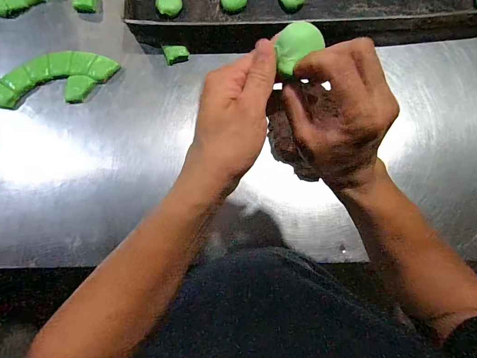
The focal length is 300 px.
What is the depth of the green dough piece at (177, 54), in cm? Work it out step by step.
Edge pixels: (163, 55), (190, 55)
Actual size: about 5.2 cm
Size in the image = 190 - 163 = 27 px
Distance = focal length * actual size / size in the image = 300 * 5.2 / 27 = 57.8 cm
